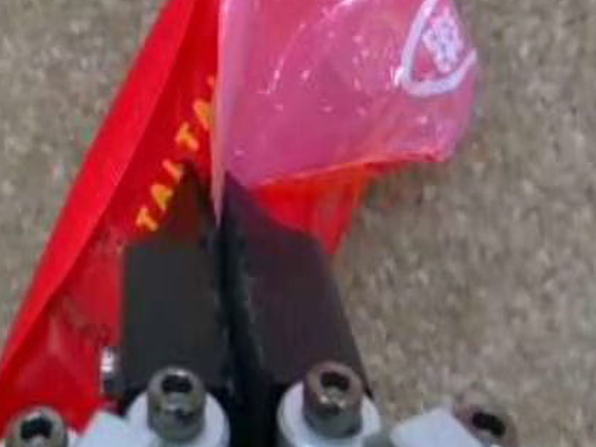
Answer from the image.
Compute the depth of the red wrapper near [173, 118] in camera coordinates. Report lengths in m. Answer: About 0.130 meters.
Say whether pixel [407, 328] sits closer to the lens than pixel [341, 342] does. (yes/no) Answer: No.
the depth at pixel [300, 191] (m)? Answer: About 0.134 meters.
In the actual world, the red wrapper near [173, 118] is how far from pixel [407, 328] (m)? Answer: About 0.056 meters.
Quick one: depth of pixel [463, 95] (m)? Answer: About 0.140 meters.
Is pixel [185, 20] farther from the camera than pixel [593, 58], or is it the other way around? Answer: Pixel [593, 58].
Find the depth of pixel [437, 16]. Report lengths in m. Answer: About 0.135 meters.
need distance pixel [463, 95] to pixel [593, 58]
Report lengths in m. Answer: About 0.031 meters.
